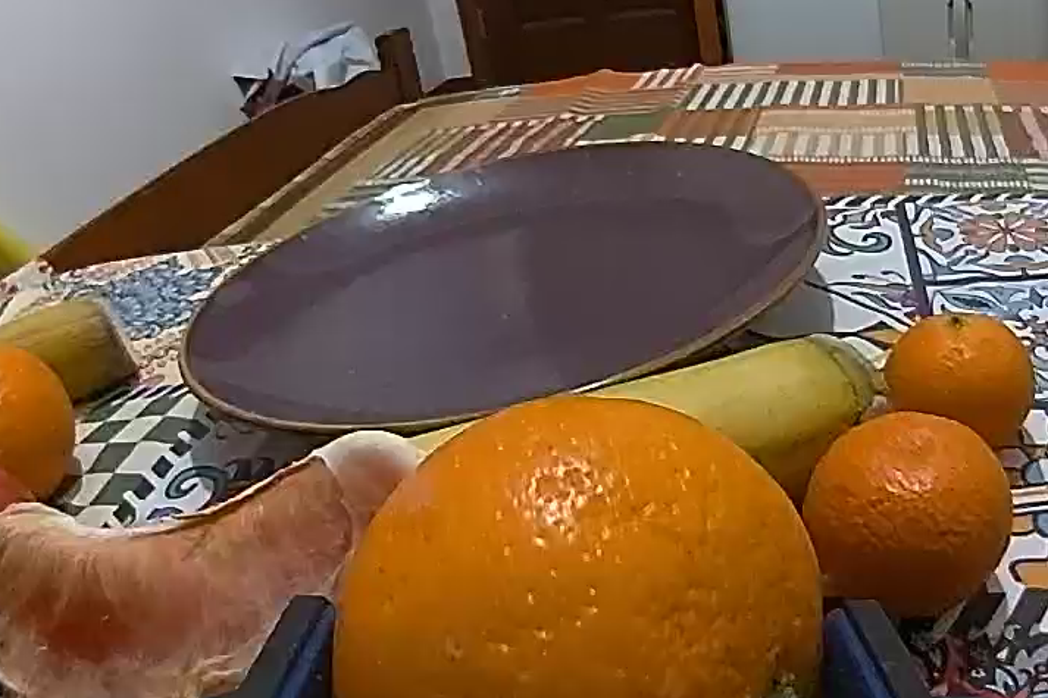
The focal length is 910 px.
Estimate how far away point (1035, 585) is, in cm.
15.3
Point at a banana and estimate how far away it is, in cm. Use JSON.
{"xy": [779, 398], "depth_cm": 16.8}
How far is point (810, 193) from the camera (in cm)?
26.2
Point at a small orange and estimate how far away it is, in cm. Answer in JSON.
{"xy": [910, 506], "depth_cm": 14.0}
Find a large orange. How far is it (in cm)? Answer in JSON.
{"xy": [575, 617], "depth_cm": 9.1}
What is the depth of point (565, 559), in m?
0.094
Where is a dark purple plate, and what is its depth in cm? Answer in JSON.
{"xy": [460, 293], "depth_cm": 29.0}
